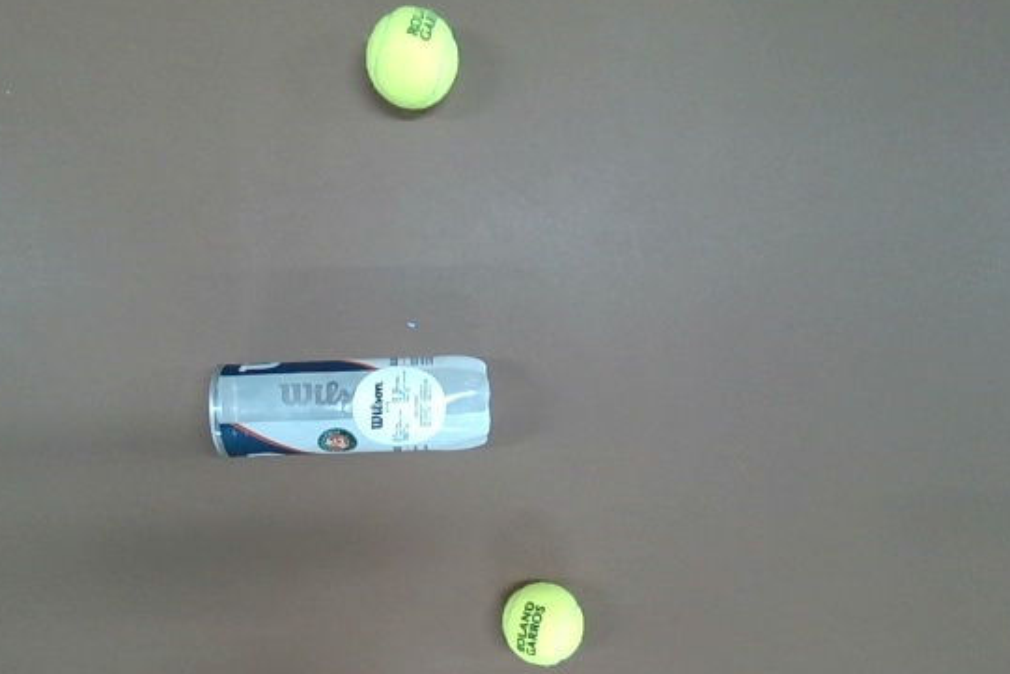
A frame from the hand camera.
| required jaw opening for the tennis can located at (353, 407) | 6.9 cm |
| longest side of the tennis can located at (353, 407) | 21.3 cm |
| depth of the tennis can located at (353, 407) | 53.9 cm |
